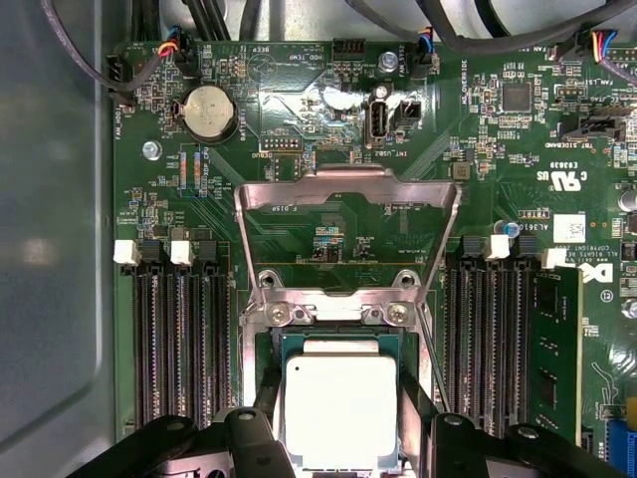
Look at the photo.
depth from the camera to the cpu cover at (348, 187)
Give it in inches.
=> About 6.2 inches
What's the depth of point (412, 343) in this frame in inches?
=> About 6.2 inches
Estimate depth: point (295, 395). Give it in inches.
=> About 5.7 inches
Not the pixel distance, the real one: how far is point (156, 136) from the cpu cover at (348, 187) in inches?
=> About 3.1 inches
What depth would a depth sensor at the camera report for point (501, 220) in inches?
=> About 6.2 inches
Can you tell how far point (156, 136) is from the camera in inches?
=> About 6.2 inches
